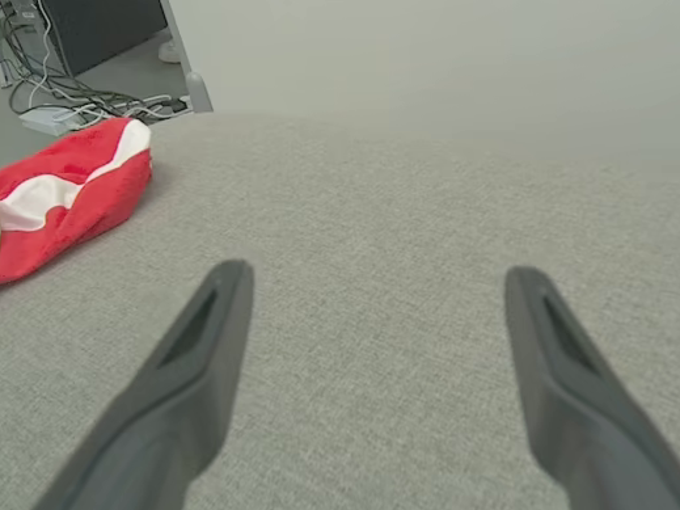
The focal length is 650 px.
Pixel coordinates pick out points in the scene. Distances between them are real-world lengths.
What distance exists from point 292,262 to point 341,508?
0.507ft

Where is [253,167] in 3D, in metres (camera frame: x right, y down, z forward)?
(-0.063, -0.065, 0.476)

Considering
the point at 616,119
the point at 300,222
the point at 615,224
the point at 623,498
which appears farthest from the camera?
the point at 616,119

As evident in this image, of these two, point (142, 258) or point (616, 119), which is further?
point (616, 119)

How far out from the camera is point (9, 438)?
0.28 m

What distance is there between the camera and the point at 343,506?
0.22m

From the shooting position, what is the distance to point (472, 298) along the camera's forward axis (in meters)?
0.29

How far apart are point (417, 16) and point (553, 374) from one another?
2.410 ft

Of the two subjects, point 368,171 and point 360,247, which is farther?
point 368,171

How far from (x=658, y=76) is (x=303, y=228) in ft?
1.40

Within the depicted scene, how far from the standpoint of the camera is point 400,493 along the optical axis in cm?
21.7

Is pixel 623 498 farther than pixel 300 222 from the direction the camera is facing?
No

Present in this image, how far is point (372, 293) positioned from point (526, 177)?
148 mm

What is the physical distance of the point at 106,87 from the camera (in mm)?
2251

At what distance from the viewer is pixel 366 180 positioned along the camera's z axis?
1.388ft

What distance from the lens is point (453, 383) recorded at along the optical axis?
0.25m

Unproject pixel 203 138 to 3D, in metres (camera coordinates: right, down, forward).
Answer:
(-0.115, -0.100, 0.552)

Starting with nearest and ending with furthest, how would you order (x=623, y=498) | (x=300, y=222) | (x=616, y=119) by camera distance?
(x=623, y=498), (x=300, y=222), (x=616, y=119)

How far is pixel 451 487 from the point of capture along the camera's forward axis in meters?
0.21

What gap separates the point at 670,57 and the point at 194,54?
30.28 inches

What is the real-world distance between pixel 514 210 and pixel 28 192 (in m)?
0.31

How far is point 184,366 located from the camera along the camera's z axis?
0.276 feet

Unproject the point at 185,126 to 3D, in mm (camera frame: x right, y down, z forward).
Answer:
(-139, -117, 587)
